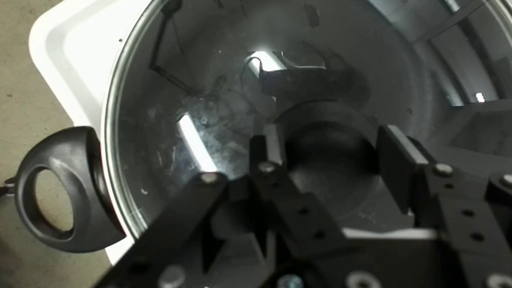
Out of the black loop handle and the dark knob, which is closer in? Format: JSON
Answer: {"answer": "dark knob"}
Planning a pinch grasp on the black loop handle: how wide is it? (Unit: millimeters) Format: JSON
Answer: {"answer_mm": 57}
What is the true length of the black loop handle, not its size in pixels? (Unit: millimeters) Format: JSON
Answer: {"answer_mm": 87}
